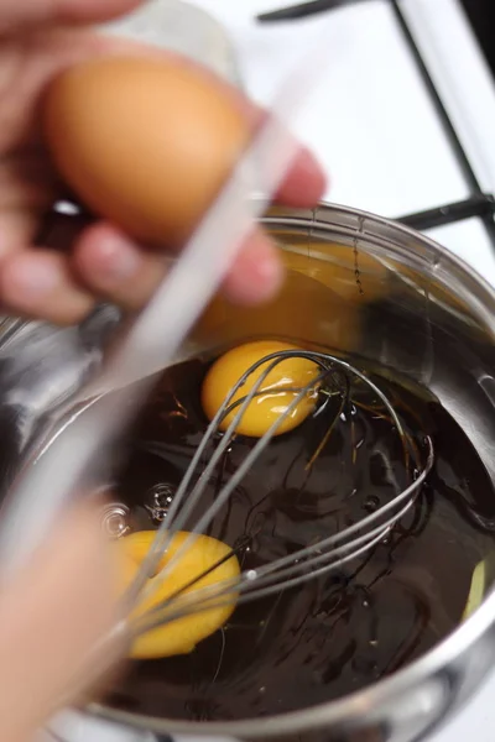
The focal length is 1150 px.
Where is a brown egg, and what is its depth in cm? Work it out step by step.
Pixel: (142, 141)
Edge pixels: (48, 89), (219, 186)
Span in pixels = sqrt((219 - 48)^2 + (186 - 89)^2) = 197 px
Actual span: about 5.3 cm
Distance from the camera = focal length * actual span / span in pixels = 1150 * 5.3 / 197 = 30.9 cm
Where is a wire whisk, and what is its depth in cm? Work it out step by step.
Pixel: (296, 560)
Edge pixels: (128, 630), (385, 395)
Span in pixels = sqrt((385 - 128)^2 + (630 - 395)^2) = 348 px
Actual span: about 10.4 cm
Distance from the camera = focal length * actual span / span in pixels = 1150 * 10.4 / 348 = 34.4 cm
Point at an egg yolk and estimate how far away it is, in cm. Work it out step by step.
Pixel: (173, 583)
Edge pixels: (171, 656), (181, 531)
Span in pixels = sqrt((181 - 171)^2 + (656 - 531)^2) = 125 px
Actual span: about 3.7 cm
Distance from the camera = focal length * actual span / span in pixels = 1150 * 3.7 / 125 = 34.0 cm
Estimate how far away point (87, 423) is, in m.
0.388
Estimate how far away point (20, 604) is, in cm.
27.4
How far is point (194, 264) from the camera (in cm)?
31.4
